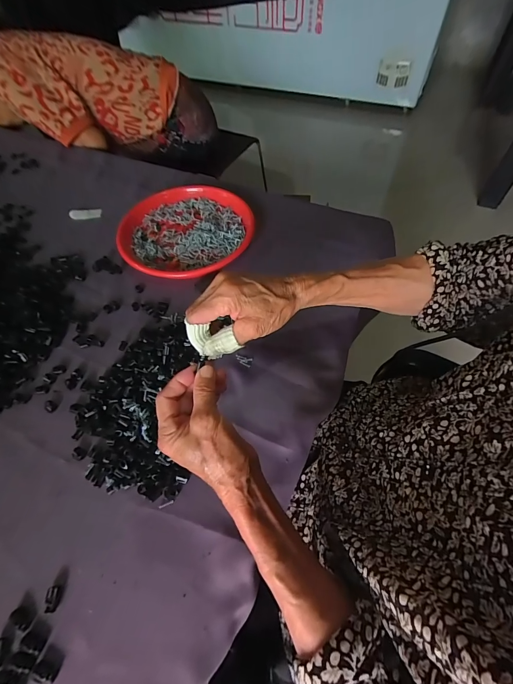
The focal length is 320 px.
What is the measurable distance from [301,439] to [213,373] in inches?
6.12

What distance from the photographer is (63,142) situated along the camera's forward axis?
76.7cm

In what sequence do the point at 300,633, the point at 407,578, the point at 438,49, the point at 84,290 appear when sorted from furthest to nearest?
the point at 438,49
the point at 84,290
the point at 300,633
the point at 407,578

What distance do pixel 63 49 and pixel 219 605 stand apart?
1.091m

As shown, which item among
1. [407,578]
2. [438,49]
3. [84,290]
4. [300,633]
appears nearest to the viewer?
[407,578]

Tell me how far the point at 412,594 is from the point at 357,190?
2.288m

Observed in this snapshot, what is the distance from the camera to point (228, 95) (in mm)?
2046

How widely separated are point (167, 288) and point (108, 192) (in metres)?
0.331

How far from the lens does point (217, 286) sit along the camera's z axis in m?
0.287

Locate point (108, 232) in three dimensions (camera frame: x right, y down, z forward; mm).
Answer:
(-278, -207, 600)

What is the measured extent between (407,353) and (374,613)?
336 mm

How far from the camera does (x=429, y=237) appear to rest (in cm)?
204.5

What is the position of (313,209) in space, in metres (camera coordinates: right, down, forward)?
(0.111, -0.256, 0.615)

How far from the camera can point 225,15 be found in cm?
158.1

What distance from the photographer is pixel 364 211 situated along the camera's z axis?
214.6cm

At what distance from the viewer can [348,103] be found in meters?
1.831

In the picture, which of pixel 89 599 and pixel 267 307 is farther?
pixel 89 599

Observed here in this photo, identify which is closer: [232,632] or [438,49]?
[232,632]

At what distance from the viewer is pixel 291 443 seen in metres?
0.385

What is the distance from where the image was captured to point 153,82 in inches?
31.04

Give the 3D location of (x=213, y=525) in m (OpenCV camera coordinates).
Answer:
(-0.046, 0.197, 0.342)

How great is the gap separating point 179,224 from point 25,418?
407 mm

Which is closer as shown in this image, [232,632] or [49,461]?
[232,632]
